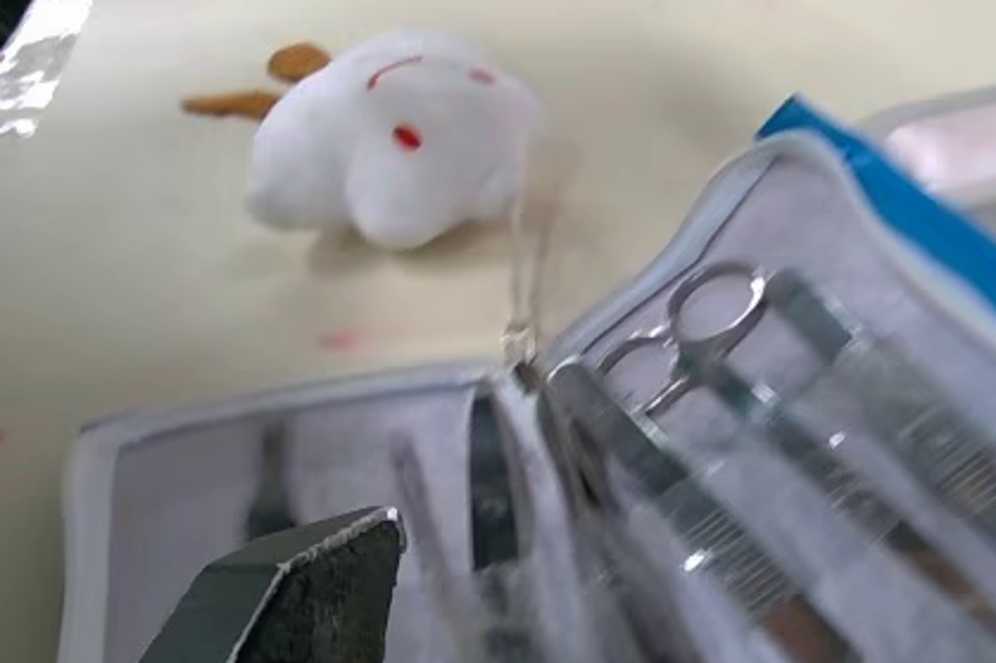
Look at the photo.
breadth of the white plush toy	0.07 meters.
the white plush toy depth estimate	0.25 meters.
